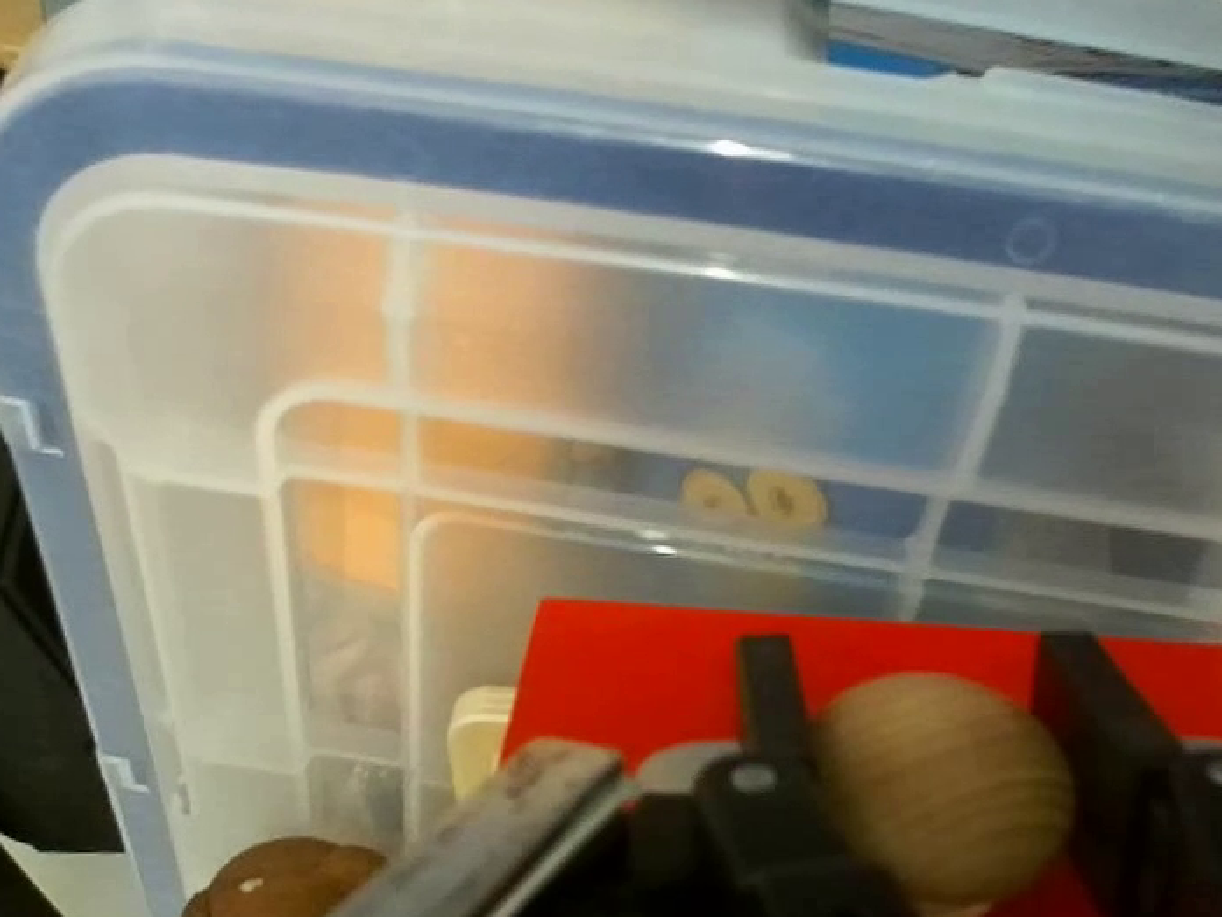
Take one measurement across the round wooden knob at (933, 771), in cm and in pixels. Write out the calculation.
Physical size ≈ 3.1 cm
Edge pixels: (852, 688), (1037, 878)
Size in pixels = √((1037 − 852)² + (878 − 688)²) = 265 px
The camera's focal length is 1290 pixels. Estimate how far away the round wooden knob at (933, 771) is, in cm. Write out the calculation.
Depth = focal length × physical size ÷ size in pixels = 1290 × 3.1 ÷ 265 = 15.1 cm
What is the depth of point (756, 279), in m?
0.173
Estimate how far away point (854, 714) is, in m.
0.155
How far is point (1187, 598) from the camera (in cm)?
20.7
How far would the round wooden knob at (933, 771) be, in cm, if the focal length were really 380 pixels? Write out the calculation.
Depth = focal length × physical size ÷ size in pixels = 380 × 3.1 ÷ 265 = 4.4 cm
